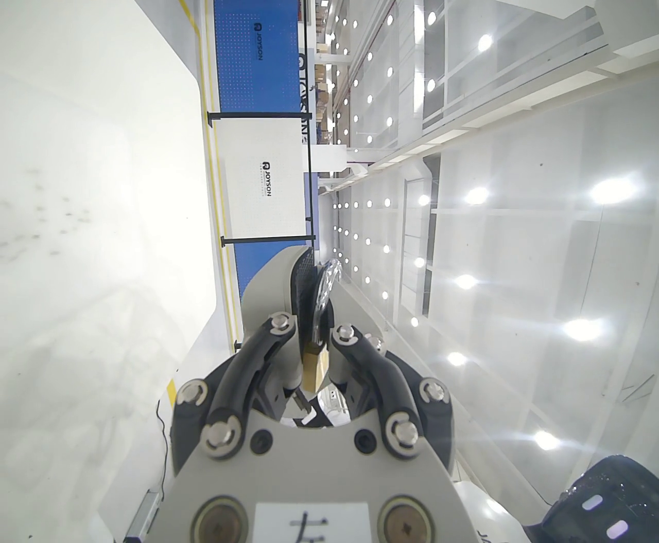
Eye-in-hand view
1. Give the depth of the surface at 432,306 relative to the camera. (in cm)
771 centimetres
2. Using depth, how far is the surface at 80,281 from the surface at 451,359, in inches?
332 inches
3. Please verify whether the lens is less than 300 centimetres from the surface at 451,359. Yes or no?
No
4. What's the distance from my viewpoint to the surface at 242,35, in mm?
2399 millimetres
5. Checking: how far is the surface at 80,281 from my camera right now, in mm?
239 millimetres
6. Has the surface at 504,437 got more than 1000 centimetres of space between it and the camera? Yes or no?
No
